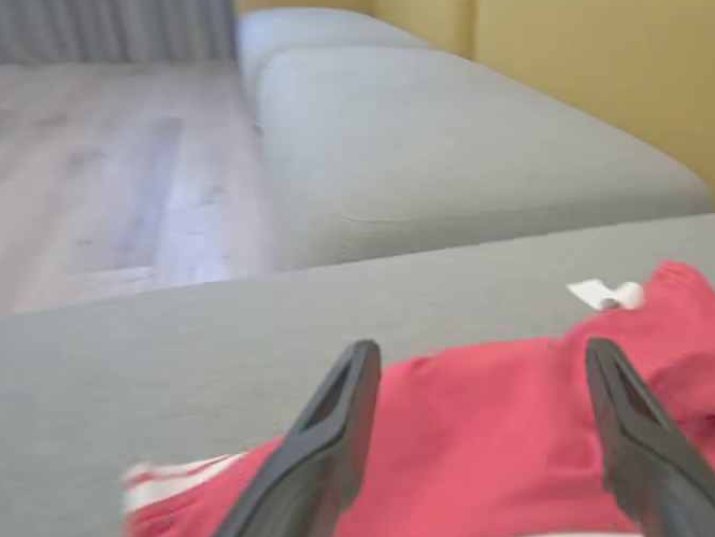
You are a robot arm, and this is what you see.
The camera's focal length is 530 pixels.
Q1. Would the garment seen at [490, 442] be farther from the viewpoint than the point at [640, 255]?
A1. No

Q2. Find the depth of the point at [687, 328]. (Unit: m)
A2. It's 0.274 meters away.

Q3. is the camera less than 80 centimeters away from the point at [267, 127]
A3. No

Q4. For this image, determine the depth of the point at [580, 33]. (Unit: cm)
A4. The point at [580, 33] sits about 103.3 centimeters away.

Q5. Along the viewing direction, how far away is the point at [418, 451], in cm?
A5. Close to 19.6 centimeters.

